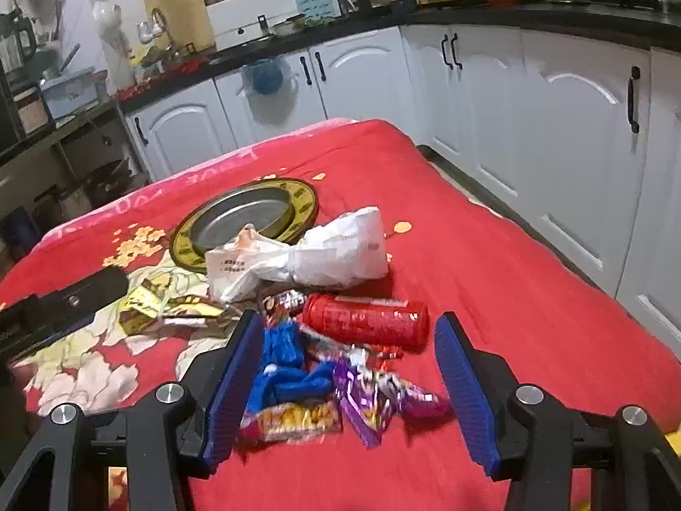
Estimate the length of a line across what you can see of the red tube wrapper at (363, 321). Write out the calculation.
True size ≈ 3.4 cm
Endpoints: (361, 344), (366, 298)
Size in the image = √((366 - 361)² + (344 - 298)²) = 46 px
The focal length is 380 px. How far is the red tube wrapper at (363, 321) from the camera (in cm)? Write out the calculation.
Depth = focal length × true size / size in the image = 380 × 3.4 / 46 = 28.1 cm
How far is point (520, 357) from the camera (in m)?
0.228
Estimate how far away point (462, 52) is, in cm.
110.3
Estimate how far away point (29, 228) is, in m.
0.889
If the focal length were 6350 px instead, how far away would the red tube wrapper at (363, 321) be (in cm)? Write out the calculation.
Depth = focal length × true size / size in the image = 6350 × 3.4 / 46 = 469.3 cm
